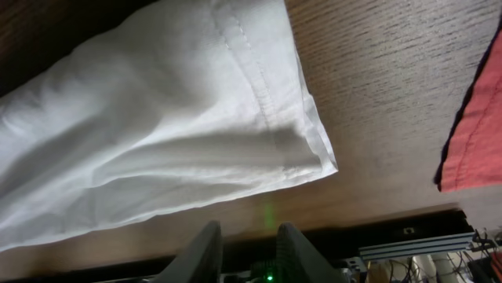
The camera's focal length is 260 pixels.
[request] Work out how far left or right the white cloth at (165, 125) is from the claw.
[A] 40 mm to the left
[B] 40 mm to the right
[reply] A
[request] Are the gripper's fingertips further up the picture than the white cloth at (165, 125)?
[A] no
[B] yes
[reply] A
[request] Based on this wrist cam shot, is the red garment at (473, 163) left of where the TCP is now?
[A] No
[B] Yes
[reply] A
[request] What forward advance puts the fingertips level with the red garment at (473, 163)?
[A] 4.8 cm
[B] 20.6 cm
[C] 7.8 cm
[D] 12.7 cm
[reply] C
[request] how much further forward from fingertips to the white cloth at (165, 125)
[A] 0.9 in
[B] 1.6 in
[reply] B
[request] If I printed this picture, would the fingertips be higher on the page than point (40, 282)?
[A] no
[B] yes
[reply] B
